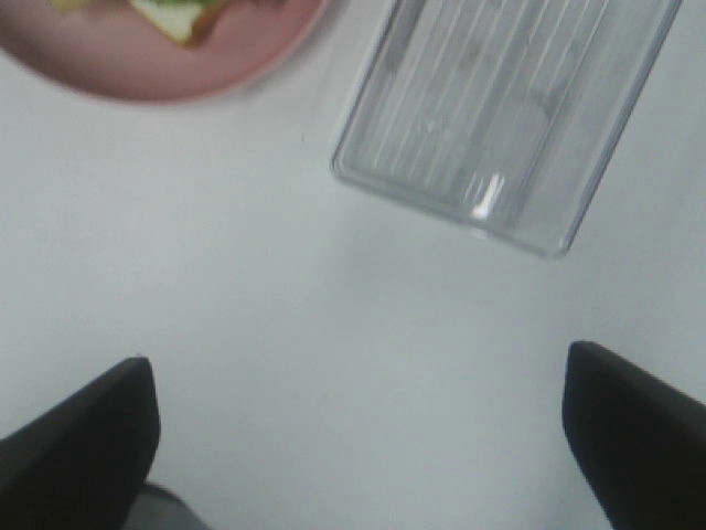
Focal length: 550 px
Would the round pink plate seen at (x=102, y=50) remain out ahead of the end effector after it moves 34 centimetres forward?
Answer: No
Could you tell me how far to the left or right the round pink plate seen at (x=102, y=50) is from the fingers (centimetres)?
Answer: Just about 13 centimetres left.
